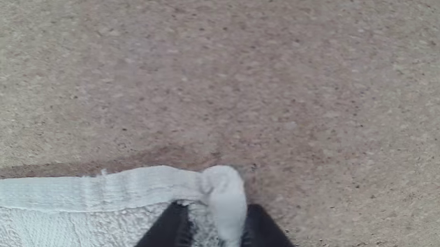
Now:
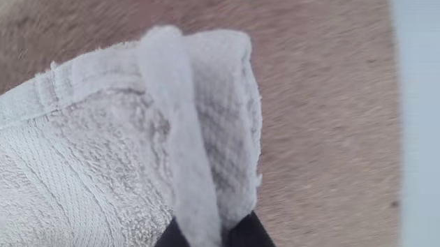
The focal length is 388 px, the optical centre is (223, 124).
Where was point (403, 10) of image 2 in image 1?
out of view
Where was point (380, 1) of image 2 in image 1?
out of view
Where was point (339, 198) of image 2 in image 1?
out of view
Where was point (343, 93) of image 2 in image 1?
out of view
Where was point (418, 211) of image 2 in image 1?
out of view
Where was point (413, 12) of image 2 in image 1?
out of view
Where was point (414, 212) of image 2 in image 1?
out of view
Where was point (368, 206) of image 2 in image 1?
out of view
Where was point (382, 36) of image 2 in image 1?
out of view
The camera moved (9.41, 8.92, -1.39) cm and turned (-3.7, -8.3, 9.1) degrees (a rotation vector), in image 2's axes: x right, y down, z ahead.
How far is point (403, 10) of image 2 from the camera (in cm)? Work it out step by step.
Same point in image 1: out of view, so can't triangulate
Depth by eye: about 11.0 cm
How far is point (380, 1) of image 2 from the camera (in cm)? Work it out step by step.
Same point in image 1: out of view, so can't triangulate
Depth by eye: about 10.9 cm
